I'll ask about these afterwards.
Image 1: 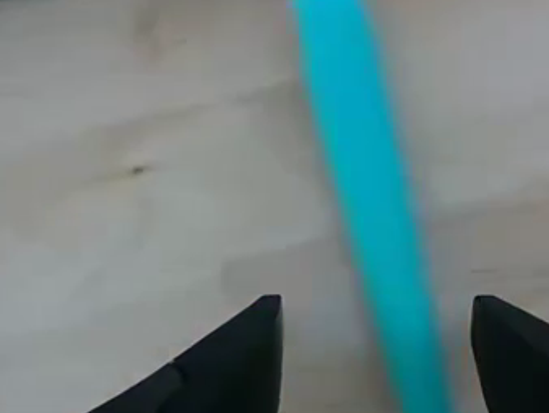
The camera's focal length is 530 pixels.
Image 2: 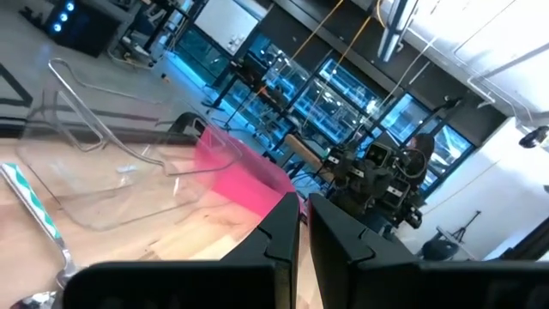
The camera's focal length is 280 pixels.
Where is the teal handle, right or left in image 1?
right

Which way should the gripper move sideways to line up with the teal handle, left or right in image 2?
left

